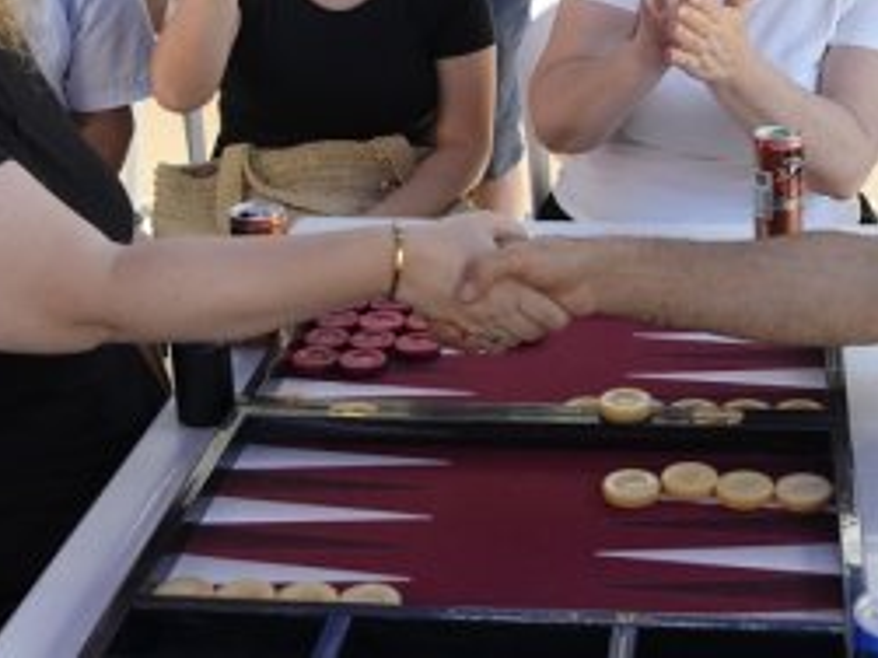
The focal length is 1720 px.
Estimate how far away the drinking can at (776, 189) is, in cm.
222.5
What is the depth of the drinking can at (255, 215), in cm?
208.6
